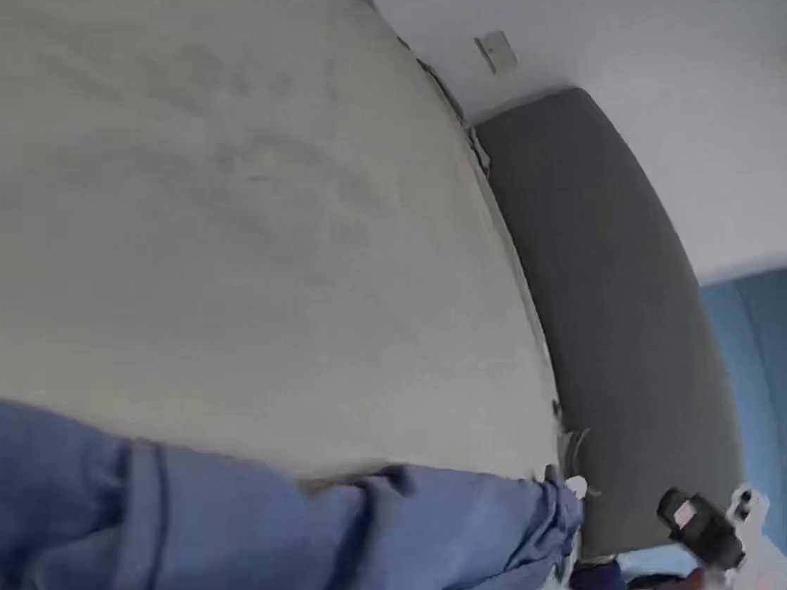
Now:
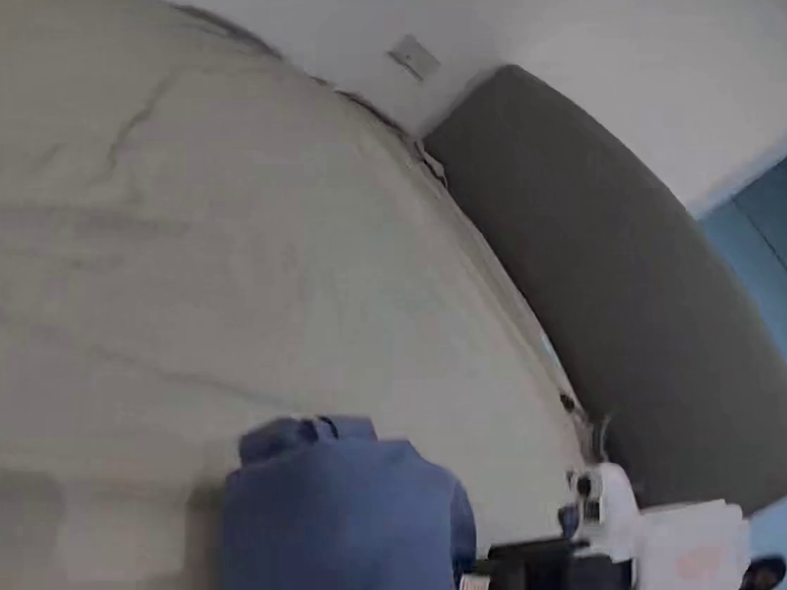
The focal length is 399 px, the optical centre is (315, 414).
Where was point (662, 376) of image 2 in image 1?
[634, 407]
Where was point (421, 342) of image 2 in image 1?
[504, 350]
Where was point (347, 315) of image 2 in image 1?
[477, 322]
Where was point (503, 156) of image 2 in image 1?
[546, 169]
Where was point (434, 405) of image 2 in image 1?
[510, 405]
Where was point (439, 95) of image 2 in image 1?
[502, 91]
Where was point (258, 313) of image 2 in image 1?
[445, 314]
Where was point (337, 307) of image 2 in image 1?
[472, 314]
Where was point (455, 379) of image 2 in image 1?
[517, 384]
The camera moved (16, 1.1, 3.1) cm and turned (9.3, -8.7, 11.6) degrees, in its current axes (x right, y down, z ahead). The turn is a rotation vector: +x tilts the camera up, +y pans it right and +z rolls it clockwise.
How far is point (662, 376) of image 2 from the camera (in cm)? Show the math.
Match in image 1: (634, 407)
Lens distortion: too large to triangulate
Depth ≈ 63.5 cm
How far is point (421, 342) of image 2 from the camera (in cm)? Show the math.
Match in image 1: (504, 350)
Lens distortion: too large to triangulate
Depth ≈ 35.1 cm
